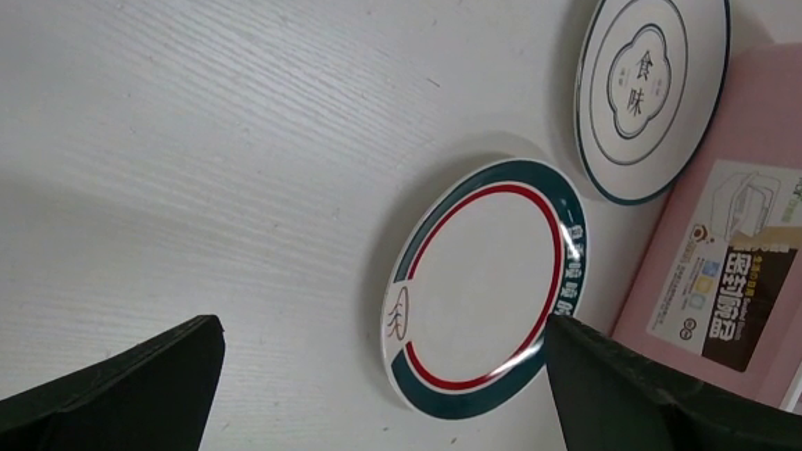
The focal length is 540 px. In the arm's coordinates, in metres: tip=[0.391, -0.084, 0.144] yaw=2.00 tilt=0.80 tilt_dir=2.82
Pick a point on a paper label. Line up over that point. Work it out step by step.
Paper label: at (745, 267)
Going straight down, the gripper lands at: (227, 228)
Offset right in the image ≈ 0.346 m
Offset up in the image ≈ -0.066 m
Image right, in the arm's axes = (cos(yaw), sin(yaw)) = (cos(2.00), sin(2.00)) = (-0.416, 0.909)
Image up, in the arm's axes = (-sin(yaw), cos(yaw)) = (-0.909, -0.416)
Move = offset right * image right + offset up * image up = 0.346 * (-0.416, 0.909) + (-0.066) * (-0.909, -0.416) = (-0.084, 0.342) m
Goal = tip + move = (0.391, -0.084) + (-0.084, 0.342) = (0.307, 0.258) m
Distance to move = sqrt((-0.084)^2 + 0.342^2) = 0.352 m
Already lined up (within 0.02 m)? 0.352 >= 0.02, so no
